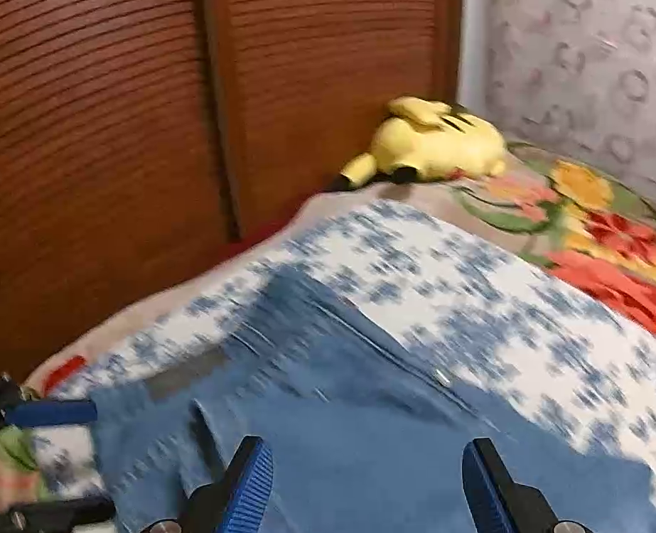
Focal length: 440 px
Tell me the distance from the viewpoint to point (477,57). 197.2 centimeters
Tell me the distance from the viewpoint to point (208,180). 90.1 centimeters
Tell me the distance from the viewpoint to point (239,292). 36.5 centimeters
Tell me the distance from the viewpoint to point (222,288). 37.1 centimeters
